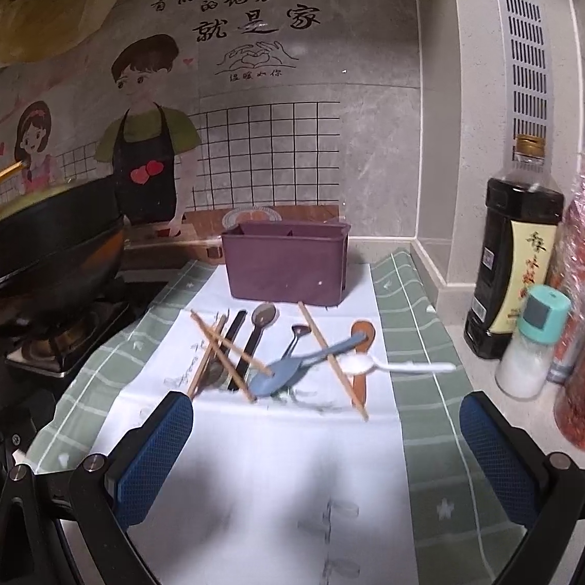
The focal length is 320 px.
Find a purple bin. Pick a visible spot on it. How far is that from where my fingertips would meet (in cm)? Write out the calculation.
Where the fingertips would meet: at (329, 388), depth ≈ 12.9 cm
Purple bin: at (287, 266), depth ≈ 45.8 cm
Ahead = object depth - fingertip depth = 45.8 - 12.9 = 32.9 cm
Right of the fingertips ≈ -5.9 cm
Down from the fingertips ≈ -8.7 cm
Distance = √(ahead² + right² + down²) = √(32.9² + (-5.9)² + (-8.7)²) = 34.5 cm
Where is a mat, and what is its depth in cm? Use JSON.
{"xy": [277, 492], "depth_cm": 21.6}
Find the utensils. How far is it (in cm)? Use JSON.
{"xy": [280, 373], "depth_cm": 32.6}
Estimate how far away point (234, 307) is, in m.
0.47
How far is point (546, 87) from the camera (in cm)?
26.7
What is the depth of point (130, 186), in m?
0.55
